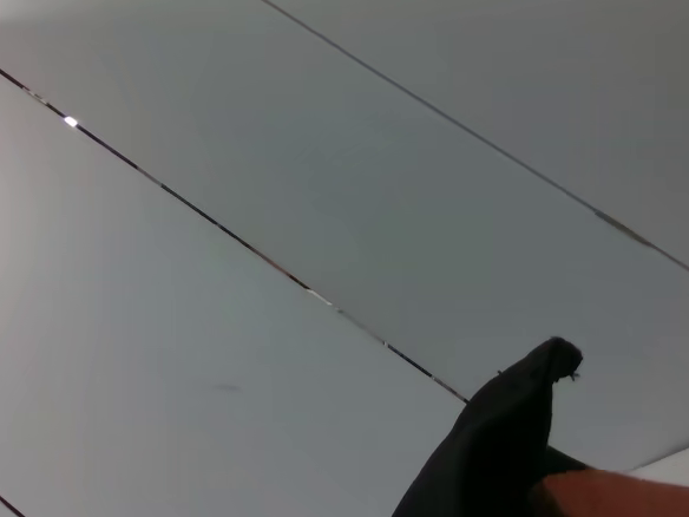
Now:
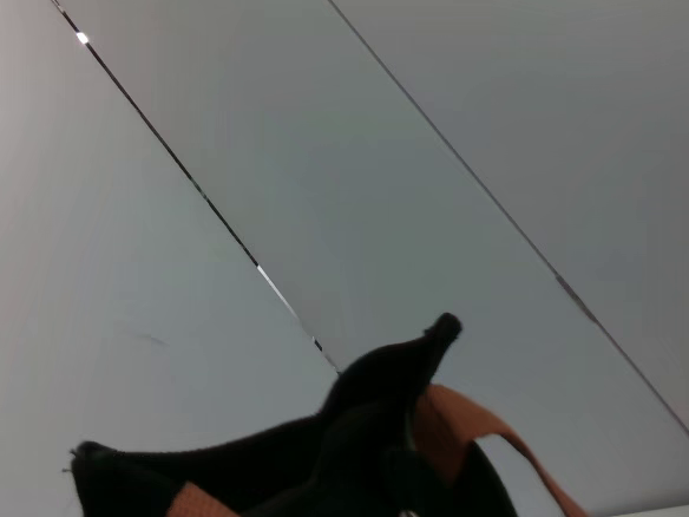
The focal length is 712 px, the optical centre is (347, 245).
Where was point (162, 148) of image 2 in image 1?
[178, 202]
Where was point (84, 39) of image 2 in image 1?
[73, 122]
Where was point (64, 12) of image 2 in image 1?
[47, 103]
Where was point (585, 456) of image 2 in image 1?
[682, 380]
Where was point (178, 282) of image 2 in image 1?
[233, 325]
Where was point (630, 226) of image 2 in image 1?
[654, 140]
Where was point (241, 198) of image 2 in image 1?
[266, 227]
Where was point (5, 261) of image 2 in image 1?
[66, 356]
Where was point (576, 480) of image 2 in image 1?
[680, 406]
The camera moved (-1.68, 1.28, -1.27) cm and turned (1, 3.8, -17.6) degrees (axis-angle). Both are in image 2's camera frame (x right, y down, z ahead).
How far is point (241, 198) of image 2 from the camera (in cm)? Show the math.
In image 1: (266, 227)
Lens distortion: small
Corrected for the turn = (266, 227) rotated by (-1, -3.8, 17.6) degrees = (226, 208)
Parallax in x = 226 - 241 = -15 px
Pixels from centre = 226 - 347 = -121 px
Depth = (focal length * move right - pixels from centre * move ahead) / parallax = (712 * (-1.68) - (-121) * (-1.27)) / (-15) = (-1196.16 - 153.67) / (-15) = -1349.83 / (-15) = 90.0 cm
